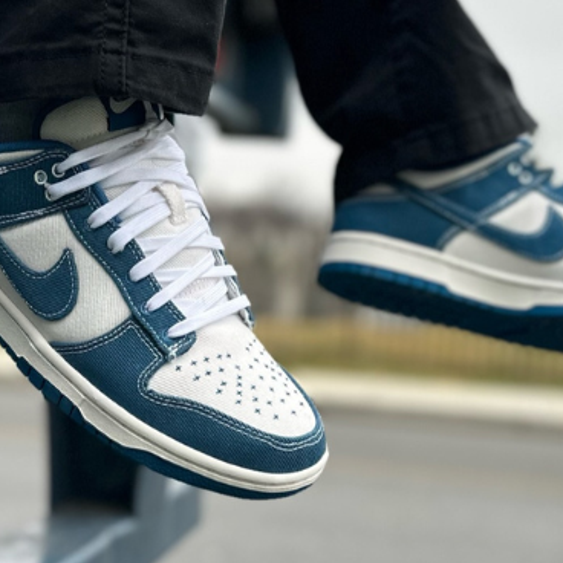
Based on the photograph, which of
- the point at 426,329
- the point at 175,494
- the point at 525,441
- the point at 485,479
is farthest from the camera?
the point at 426,329

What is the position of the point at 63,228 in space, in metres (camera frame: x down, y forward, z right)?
(-0.04, 0.88, -0.16)

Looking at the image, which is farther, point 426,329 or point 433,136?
point 426,329

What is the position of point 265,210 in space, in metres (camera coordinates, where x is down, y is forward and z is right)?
(-1.03, 17.95, -0.24)

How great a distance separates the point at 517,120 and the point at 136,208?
1.28 ft

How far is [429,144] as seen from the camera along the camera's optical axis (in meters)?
1.07

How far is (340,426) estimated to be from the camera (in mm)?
8510

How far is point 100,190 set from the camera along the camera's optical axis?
88 centimetres

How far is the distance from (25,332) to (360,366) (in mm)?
12060

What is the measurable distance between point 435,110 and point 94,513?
67 cm

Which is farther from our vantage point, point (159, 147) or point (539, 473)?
point (539, 473)

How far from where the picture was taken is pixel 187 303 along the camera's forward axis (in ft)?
2.91

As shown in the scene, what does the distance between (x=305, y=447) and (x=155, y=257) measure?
6.8 inches

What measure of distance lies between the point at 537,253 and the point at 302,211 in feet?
66.8

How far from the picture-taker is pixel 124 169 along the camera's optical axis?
0.89 meters

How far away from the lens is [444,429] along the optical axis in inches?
345

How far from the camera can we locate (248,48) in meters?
2.32

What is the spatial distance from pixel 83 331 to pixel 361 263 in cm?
29

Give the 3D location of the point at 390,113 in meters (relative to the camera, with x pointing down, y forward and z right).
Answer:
(-0.15, 1.07, 0.09)

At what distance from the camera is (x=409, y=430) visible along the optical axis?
27.7 ft

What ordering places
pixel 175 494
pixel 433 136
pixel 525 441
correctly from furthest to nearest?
pixel 525 441, pixel 175 494, pixel 433 136

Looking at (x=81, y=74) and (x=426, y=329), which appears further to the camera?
(x=426, y=329)

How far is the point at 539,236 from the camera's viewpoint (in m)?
1.10
